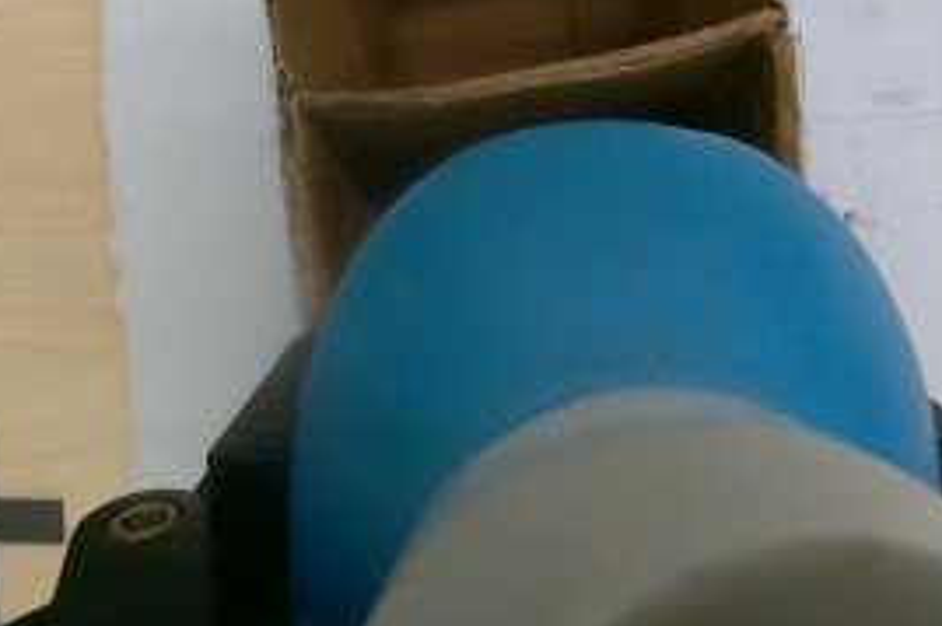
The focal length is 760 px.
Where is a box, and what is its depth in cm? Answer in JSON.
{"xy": [474, 19], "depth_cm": 30.4}
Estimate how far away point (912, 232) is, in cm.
30.4
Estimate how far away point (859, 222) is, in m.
0.305
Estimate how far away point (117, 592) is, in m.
0.072
